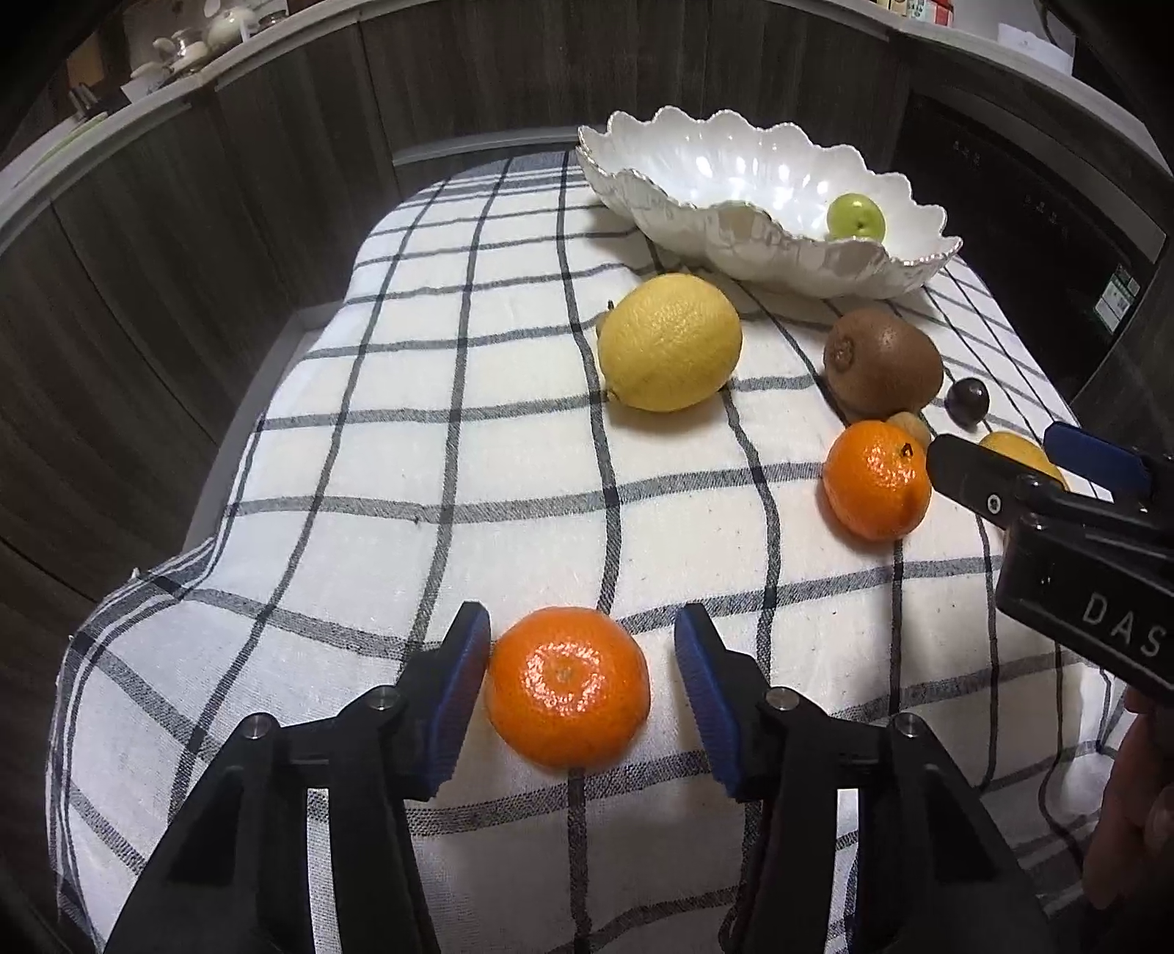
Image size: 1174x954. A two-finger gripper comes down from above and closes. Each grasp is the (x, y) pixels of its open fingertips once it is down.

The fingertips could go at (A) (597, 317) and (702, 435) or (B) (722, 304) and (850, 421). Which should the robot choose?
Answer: A

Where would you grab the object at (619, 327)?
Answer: [[577, 342], [744, 409]]

